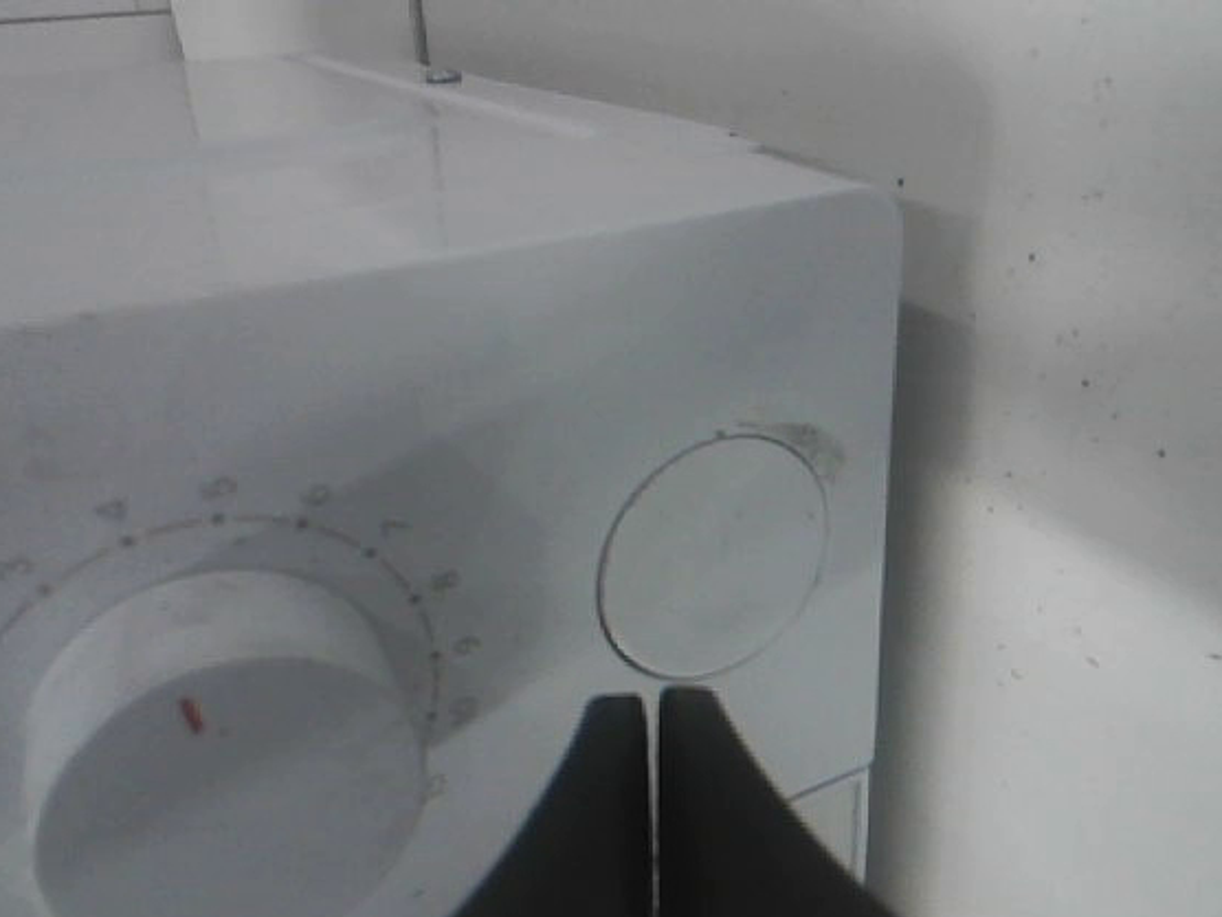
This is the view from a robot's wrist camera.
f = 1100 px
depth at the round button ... 14 cm
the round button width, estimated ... 3 cm
